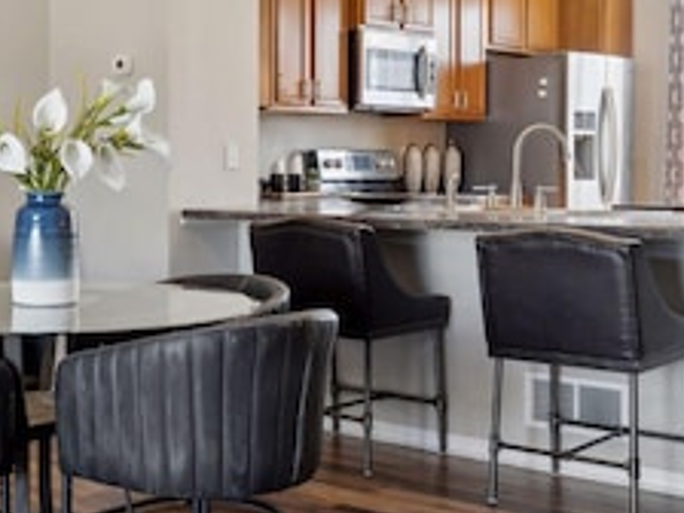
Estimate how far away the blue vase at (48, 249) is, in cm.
324.0
